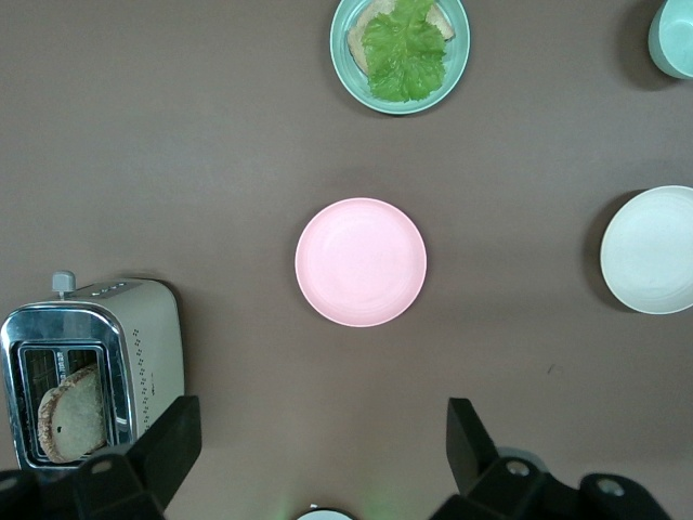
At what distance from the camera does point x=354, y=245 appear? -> About 65.6 centimeters.
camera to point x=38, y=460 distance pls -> About 53.0 centimeters.
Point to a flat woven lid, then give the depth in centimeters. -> No flat woven lid in view.
